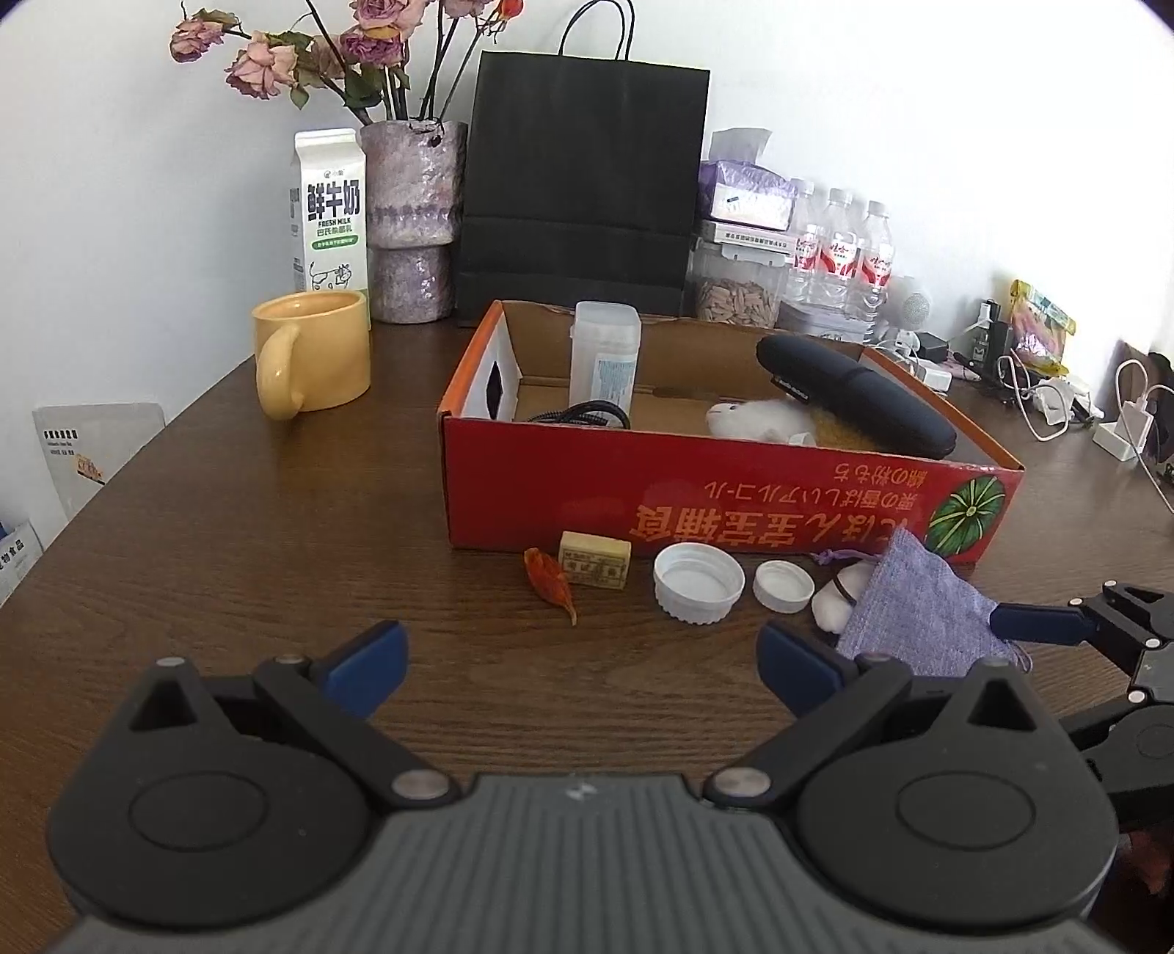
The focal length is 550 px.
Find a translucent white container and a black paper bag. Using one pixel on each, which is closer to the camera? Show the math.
Translucent white container: at (605, 332), depth ≈ 33.6 cm
Black paper bag: at (585, 153), depth ≈ 51.4 cm
Depths: 33.6 < 51.4
Answer: translucent white container
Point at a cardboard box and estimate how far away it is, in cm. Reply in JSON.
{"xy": [654, 485], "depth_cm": 24.4}
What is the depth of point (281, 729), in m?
0.075
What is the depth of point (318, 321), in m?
0.352
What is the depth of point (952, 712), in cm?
6.7
